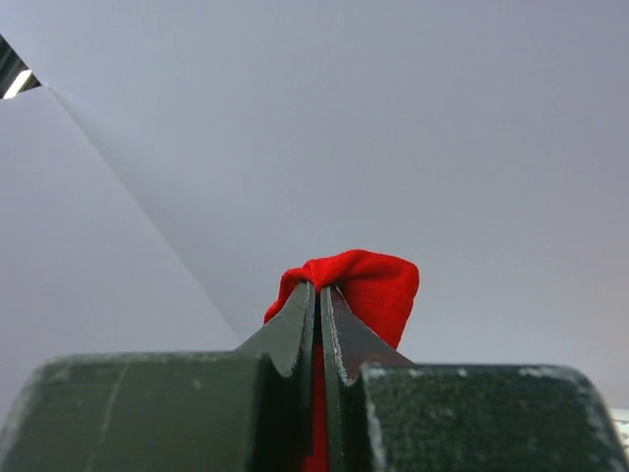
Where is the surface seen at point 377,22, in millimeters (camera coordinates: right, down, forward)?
(67, -266, 465)

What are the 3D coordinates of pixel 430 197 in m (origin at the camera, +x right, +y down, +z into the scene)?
(0.158, -0.065, 0.563)

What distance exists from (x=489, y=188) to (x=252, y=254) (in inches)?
19.69

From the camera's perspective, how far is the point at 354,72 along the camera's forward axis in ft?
1.675

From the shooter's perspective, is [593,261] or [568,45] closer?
[568,45]

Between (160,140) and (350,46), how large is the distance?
17.17 inches

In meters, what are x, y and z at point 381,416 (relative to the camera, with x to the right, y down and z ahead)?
(0.005, 0.014, 0.031)

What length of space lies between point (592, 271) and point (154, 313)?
85.9 centimetres

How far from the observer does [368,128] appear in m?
0.547

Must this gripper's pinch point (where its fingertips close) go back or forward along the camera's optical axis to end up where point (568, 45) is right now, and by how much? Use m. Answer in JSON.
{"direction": "forward", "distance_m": 0.247}

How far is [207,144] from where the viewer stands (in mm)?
700

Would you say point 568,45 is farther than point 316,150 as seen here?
No

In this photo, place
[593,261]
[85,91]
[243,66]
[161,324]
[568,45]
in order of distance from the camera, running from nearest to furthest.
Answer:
[568,45] → [593,261] → [243,66] → [85,91] → [161,324]

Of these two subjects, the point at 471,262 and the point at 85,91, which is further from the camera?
the point at 85,91

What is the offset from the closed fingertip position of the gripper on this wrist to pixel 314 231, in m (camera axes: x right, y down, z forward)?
(-0.014, -0.037, 0.559)

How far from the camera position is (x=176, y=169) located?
0.779 metres

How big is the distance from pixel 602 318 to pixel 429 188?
31.6 centimetres

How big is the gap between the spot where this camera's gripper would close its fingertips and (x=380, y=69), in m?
0.426

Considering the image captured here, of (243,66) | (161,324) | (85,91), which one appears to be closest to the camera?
(243,66)

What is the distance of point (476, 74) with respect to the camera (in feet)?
1.472

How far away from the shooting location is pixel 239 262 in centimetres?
87.1

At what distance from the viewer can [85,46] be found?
27.22 inches

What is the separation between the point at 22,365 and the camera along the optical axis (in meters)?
0.693

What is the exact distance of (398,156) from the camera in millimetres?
550

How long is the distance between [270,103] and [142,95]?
10.87 inches

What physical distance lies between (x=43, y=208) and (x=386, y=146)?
2.230 feet

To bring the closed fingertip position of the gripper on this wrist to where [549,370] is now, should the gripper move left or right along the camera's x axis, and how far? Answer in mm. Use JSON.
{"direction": "right", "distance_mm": 21}
